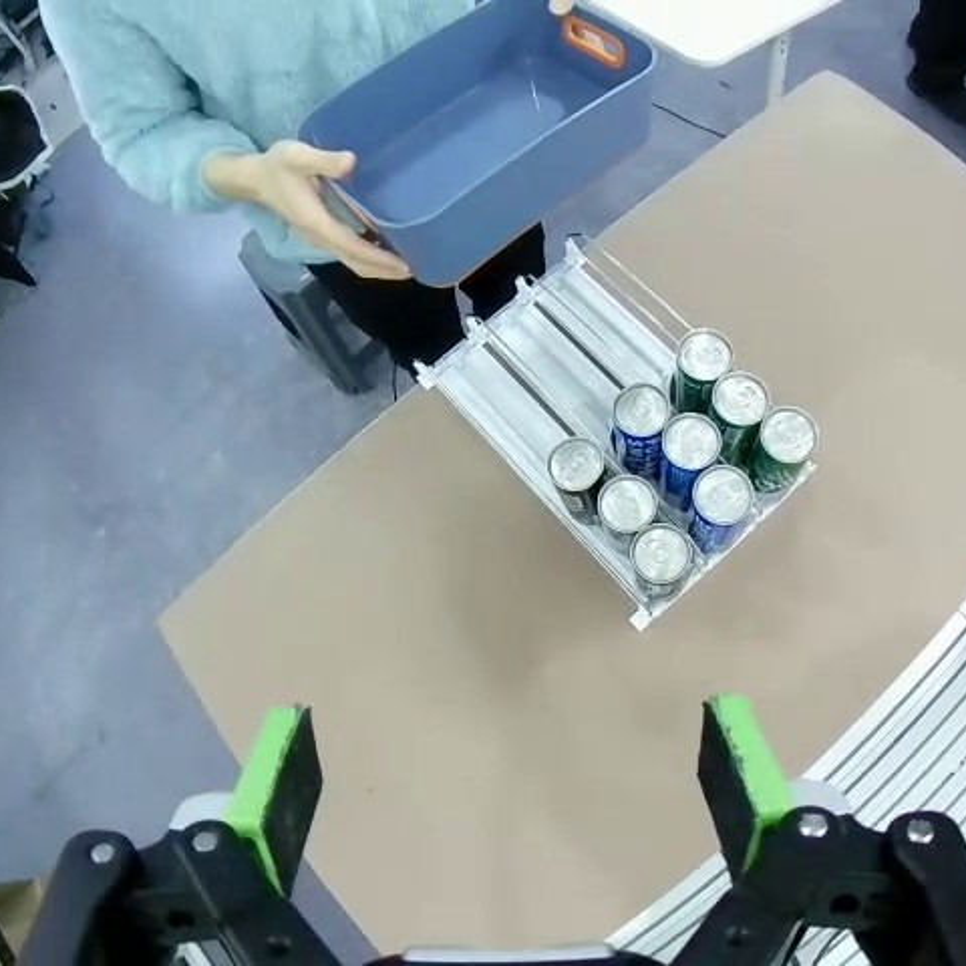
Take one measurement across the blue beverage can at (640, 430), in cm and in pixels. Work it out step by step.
Real size ≈ 4.2 cm
Opposite edges: (614, 426), (662, 434)
Apparent size = √((662 - 614)² + (434 - 426)²) = 49 px
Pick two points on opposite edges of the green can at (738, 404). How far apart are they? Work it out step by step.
Real size ≈ 6.5 cm
Opposite edges: (723, 441), (751, 375)
Apparent size = √((751 - 723)² + (441 - 375)²) = 72 px
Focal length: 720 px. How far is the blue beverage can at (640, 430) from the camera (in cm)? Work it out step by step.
Depth = focal length × real size / apparent size = 720 × 4.2 / 49 = 61.7 cm
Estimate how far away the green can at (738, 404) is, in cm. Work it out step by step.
Depth = focal length × real size / apparent size = 720 × 6.5 / 72 = 65.0 cm
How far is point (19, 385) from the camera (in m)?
2.093
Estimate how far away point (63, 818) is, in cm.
162.9
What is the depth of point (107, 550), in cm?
184.3
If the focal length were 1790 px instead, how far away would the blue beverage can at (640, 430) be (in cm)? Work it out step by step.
Depth = focal length × real size / apparent size = 1790 × 4.2 / 49 = 153.4 cm
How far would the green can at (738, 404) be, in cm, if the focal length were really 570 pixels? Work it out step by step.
Depth = focal length × real size / apparent size = 570 × 6.5 / 72 = 51.5 cm
